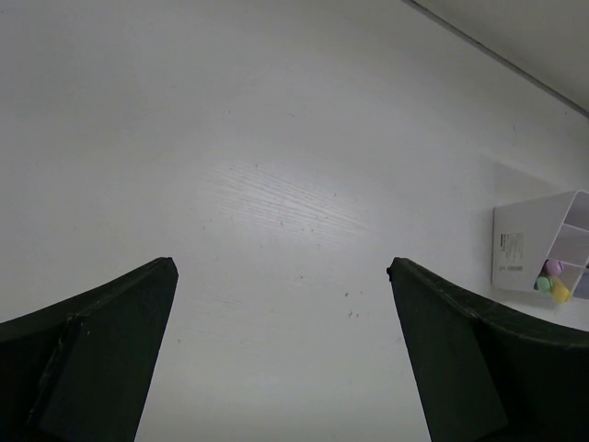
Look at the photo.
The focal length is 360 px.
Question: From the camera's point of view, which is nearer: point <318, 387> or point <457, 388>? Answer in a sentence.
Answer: Of point <318, 387> and point <457, 388>, nearest the camera position is point <457, 388>.

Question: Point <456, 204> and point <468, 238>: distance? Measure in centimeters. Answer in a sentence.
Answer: The distance of point <456, 204> from point <468, 238> is about 6.1 centimetres.

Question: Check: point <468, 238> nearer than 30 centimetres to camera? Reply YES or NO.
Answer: NO

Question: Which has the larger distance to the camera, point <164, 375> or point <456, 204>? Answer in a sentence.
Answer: Between point <164, 375> and point <456, 204>, the more distant from the lens is point <456, 204>.

